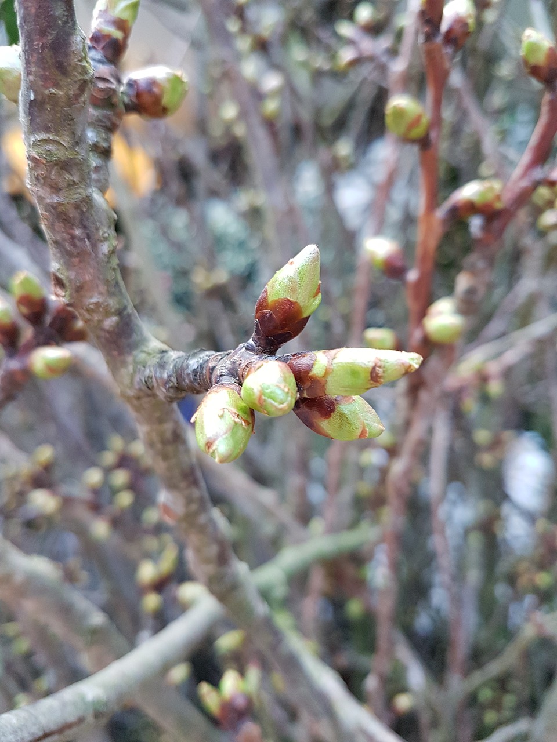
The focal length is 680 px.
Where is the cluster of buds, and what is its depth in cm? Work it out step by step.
Position in the image: (293, 374)
Endpoints: (195, 429), (416, 354)
Apparent size = √((416 − 195)² + (429 − 354)²) = 233 px
True size ≈ 2.0 cm
Distance = focal length × true size ÷ apparent size = 680 × 2.0 ÷ 233 = 5.8 cm
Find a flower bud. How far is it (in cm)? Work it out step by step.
Position in the image: (349, 370)
Endpoints: (294, 376), (420, 363)
Apparent size = √((420 − 294)² + (376 − 363)²) = 127 px
True size ≈ 1.0 cm
Distance = focal length × true size ÷ apparent size = 680 × 1.0 ÷ 127 = 5.4 cm
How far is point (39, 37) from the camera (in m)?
0.06
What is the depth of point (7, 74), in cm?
6.9
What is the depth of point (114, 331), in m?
0.07
